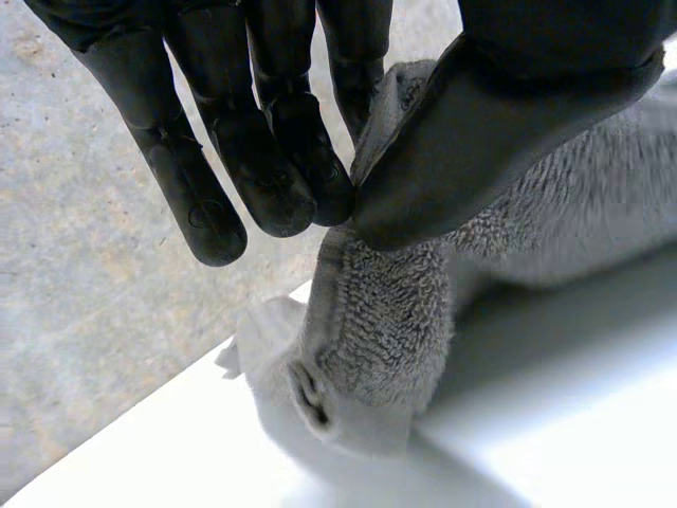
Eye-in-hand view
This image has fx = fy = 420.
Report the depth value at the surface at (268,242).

0.573 m

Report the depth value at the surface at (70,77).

0.479 m

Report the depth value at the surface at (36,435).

0.461 m

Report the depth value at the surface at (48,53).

0.470 m

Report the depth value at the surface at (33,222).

0.463 m

